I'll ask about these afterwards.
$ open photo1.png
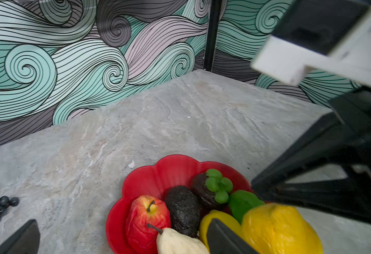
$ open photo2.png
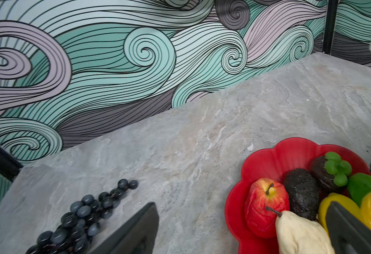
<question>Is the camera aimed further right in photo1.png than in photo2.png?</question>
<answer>Yes</answer>
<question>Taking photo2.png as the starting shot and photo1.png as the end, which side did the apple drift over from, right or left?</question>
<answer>Right</answer>
